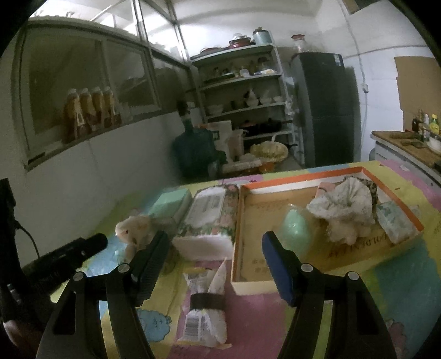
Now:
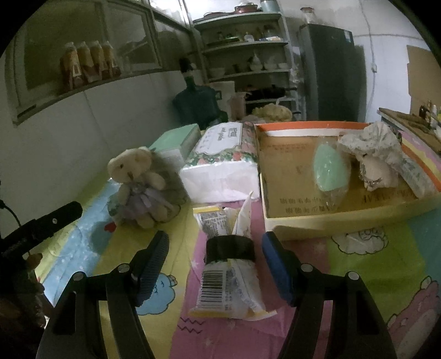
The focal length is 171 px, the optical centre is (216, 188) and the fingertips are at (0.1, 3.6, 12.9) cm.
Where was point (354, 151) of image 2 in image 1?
[318, 217]
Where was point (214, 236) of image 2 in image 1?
[195, 293]
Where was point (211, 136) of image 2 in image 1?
[198, 206]
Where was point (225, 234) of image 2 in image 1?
[203, 292]
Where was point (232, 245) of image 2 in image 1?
[207, 300]
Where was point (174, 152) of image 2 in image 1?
[168, 220]
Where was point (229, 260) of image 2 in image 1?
[204, 310]
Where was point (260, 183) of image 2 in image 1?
[233, 251]
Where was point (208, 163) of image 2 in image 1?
[193, 235]
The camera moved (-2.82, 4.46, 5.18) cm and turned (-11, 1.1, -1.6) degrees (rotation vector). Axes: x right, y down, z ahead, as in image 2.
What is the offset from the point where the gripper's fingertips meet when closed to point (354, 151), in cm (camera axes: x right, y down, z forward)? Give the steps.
In image 1: (318, 217)
Lens distortion: too large to triangulate
Estimated depth ~ 14.2 cm
Right of the camera ~ 15.5 cm
Down from the camera ~ -4.3 cm
Offset = (right, down, depth) - fingertips = (15.5, -4.3, 14.2) - (0.1, 3.6, 12.9) = (15.4, -7.9, 1.3) cm
Between the fingers? no
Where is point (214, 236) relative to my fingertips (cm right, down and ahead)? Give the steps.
In image 1: (195, 293)
Lens distortion: too large to triangulate
Estimated depth ~ 12.9 cm
Right of the camera = (x - centre x) * depth / focal length = (214 - 216) * 12.9 / 171 = -0.2 cm
Down from the camera = (y - centre y) * depth / focal length = (236 - 188) * 12.9 / 171 = 3.6 cm
Offset = (right, down, depth) - fingertips = (-0.2, 3.6, 12.9) - (0.1, 3.6, 12.9) = (-0.3, 0.0, 0.0) cm
Between the fingers? yes
